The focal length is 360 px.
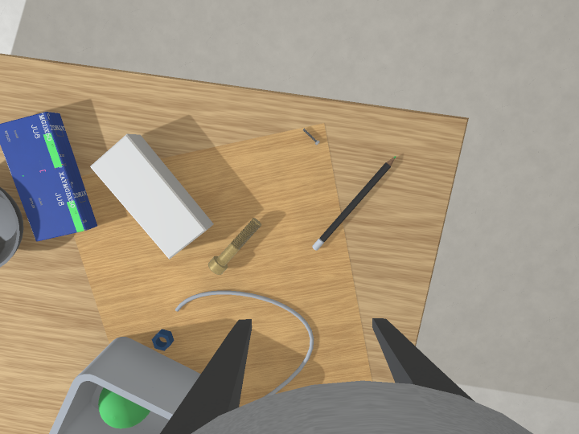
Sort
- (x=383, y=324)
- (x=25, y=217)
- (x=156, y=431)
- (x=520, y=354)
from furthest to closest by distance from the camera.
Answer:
(x=520, y=354)
(x=156, y=431)
(x=25, y=217)
(x=383, y=324)

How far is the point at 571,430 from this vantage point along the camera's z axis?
144.0 centimetres

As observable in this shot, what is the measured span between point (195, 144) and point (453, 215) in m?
1.160

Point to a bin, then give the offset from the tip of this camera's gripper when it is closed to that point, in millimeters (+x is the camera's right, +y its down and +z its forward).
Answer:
(130, 381), offset (-168, 121, 214)

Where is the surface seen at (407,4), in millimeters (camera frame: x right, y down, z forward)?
(384, -693, 1172)

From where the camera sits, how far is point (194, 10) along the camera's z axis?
1212 mm

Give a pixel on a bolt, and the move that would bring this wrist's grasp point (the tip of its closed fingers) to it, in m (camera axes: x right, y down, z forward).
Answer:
(310, 136), offset (0.012, -0.122, 0.208)

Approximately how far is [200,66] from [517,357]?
5.258ft

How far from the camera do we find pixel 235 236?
38.2 centimetres

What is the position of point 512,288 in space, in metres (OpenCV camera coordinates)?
(0.830, 0.265, 1.339)

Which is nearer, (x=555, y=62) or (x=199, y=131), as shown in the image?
(x=199, y=131)

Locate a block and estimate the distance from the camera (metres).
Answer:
(151, 194), 0.347 metres

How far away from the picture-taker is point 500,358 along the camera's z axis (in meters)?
1.397

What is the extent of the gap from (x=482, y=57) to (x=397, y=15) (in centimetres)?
31.5

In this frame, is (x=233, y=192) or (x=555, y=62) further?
(x=555, y=62)

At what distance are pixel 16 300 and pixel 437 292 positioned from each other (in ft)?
4.260

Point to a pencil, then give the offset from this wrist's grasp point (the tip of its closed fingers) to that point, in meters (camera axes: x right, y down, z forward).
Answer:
(353, 204), offset (0.055, -0.056, 0.215)

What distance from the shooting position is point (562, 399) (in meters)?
1.416

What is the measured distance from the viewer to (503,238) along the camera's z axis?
1.304 meters

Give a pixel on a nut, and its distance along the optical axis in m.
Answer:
(159, 342), 0.407 m

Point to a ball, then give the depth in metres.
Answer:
(120, 410), 0.364 metres

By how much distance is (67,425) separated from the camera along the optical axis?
38.3 centimetres

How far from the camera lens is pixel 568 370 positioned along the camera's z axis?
4.560ft
